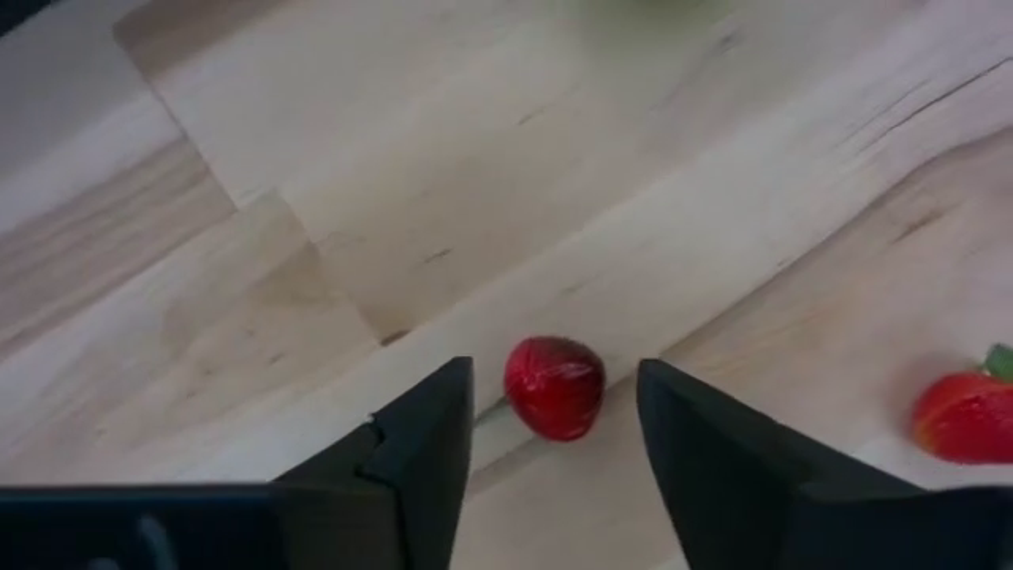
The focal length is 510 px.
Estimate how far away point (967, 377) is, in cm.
12.1
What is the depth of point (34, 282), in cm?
11.3
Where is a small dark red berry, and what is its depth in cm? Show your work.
Location: (554, 385)
Endpoints: (503, 370), (601, 403)
Apparent span = sqrt((601 - 503)**2 + (403 - 370)**2) = 103 px
Physical span ~ 2.4 cm
Depth = focal length * physical span / apparent span = 510 * 2.4 / 103 = 11.9 cm
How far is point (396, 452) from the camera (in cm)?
6.5
